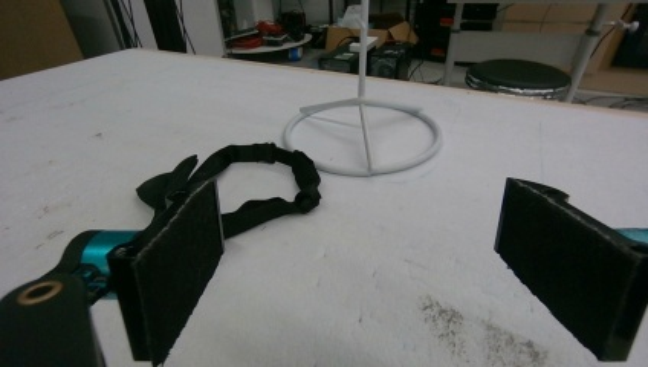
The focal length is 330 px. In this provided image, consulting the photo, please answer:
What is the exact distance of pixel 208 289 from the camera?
16.5 cm

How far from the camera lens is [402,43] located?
187.2 centimetres

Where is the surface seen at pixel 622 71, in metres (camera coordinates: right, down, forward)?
(1.830, -0.685, 2.020)

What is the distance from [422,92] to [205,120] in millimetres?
241

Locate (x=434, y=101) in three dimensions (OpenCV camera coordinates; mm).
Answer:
(120, -88, 357)

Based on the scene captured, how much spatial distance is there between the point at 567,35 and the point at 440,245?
185.8 centimetres

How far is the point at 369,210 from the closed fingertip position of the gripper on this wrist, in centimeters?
10.2

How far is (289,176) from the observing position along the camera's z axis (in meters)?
0.246

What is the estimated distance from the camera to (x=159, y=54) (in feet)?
1.923

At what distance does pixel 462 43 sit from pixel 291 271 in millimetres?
1797

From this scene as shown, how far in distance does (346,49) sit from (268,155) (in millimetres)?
1625

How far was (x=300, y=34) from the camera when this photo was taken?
307.0 cm

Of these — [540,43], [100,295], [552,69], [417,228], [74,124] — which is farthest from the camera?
[540,43]

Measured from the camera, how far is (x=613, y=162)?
9.76 inches

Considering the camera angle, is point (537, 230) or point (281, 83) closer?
point (537, 230)

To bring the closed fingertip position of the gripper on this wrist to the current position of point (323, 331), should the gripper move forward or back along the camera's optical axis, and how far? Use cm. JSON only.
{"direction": "forward", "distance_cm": 3.3}

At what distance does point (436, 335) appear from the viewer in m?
0.142

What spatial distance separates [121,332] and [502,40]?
1890 mm

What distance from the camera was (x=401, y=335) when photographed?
0.467 feet

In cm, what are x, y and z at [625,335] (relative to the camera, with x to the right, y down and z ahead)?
(5.8, 2.9, 6.3)

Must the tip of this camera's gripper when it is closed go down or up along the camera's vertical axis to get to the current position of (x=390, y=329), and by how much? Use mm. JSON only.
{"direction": "down", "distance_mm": 57}

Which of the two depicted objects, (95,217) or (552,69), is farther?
(552,69)

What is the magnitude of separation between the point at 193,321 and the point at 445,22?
2655 mm

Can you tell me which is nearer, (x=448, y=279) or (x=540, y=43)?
(x=448, y=279)

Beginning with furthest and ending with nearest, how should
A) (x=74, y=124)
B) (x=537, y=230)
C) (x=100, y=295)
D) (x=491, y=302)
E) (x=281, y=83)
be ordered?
(x=281, y=83) > (x=74, y=124) > (x=491, y=302) > (x=537, y=230) > (x=100, y=295)

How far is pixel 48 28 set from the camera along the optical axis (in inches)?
63.02

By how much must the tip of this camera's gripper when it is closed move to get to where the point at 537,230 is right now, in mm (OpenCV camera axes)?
(45, 5, -29)
